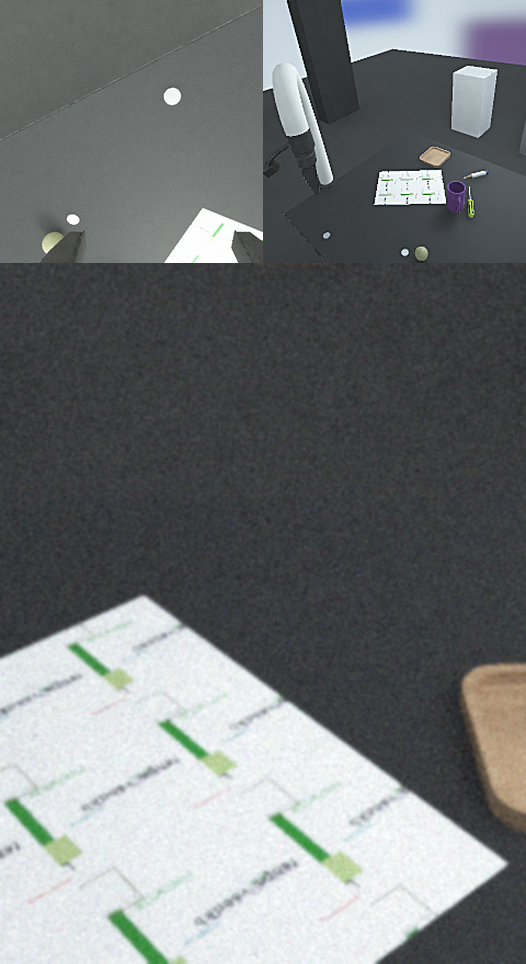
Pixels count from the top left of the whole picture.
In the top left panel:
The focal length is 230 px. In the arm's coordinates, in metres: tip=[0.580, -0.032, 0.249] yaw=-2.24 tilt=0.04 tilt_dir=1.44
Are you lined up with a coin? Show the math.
Coin: pixel (172, 96)
Going straight down, the gripper lands at: (152, 112)
Gap right in the image: about 0.029 m
Gap up in the image: about 0.026 m
Image right, in the arm's axes = (cos(yaw), sin(yaw)) = (cos(-2.24), sin(-2.24)) = (-0.620, -0.784)
Image up, in the arm's axes = (-sin(yaw), cos(yaw)) = (0.784, -0.620)
Move = gap right * image right + gap up * image up = 0.029 * (-0.620, -0.784) + 0.026 * (0.784, -0.620) = (0.002, -0.039) m
Target = tip + move = (0.580, -0.032) + (0.002, -0.039) = (0.582, -0.071) m
Distance to move = sqrt(0.002^2 + (-0.039)^2) = 0.039 m
Lined up (within 0.02 m)? 0.039 >= 0.02, so no
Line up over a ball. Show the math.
Ball: pixel (51, 240)
Going straight down, the gripper lands at: (152, 112)
Gap right in the image: about -0.190 m
Gap up in the image: about -0.241 m
Image right, in the arm's axes = (cos(yaw), sin(yaw)) = (cos(-2.24), sin(-2.24)) = (-0.620, -0.784)
Image up, in the arm's axes = (-sin(yaw), cos(yaw)) = (0.784, -0.620)
Move = gap right * image right + gap up * image up = -0.190 * (-0.620, -0.784) + (-0.241) * (0.784, -0.620) = (-0.071, 0.298) m
Target = tip + move = (0.580, -0.032) + (-0.071, 0.298) = (0.509, 0.266) m
Distance to move = sqrt((-0.071)^2 + 0.298^2) = 0.306 m
Lined up before the move (within 0.02 m)? 0.306 >= 0.02, so no
